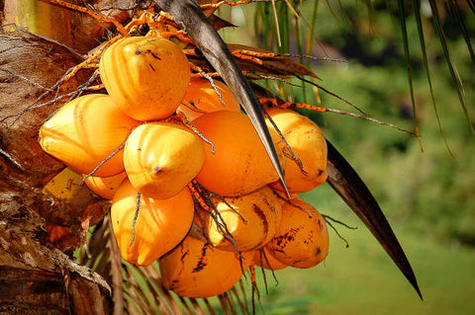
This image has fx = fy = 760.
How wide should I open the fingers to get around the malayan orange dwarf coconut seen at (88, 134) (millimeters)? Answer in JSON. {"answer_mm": 169}
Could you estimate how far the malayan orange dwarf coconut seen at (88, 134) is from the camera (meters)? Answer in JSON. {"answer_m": 1.45}
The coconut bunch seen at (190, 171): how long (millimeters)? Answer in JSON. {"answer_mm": 571}
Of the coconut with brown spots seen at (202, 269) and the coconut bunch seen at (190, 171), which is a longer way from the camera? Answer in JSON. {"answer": "coconut with brown spots"}
